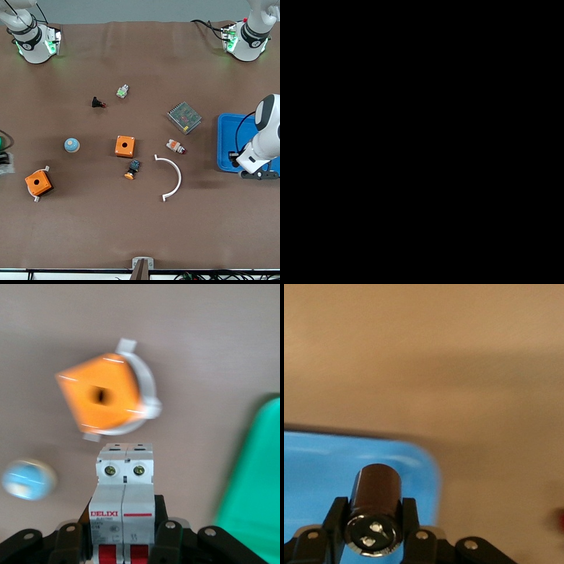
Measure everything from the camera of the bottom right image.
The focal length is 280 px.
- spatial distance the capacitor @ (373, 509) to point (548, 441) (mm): 205
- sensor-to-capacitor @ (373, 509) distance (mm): 132
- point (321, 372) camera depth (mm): 231
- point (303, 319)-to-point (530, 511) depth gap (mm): 75
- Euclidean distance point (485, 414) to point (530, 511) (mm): 113
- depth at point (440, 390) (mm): 251
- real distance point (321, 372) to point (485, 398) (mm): 146
